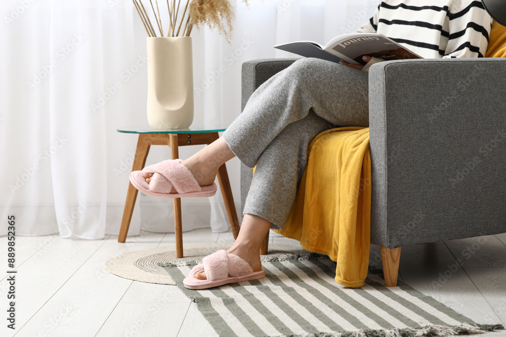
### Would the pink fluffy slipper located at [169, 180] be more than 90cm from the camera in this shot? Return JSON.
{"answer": true}

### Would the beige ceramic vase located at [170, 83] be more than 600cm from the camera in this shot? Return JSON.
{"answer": false}

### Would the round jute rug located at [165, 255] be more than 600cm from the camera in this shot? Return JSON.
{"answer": false}

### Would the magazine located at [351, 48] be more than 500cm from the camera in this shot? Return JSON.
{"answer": false}

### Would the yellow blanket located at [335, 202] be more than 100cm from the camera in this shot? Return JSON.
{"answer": true}

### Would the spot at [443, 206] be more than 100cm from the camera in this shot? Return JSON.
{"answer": true}

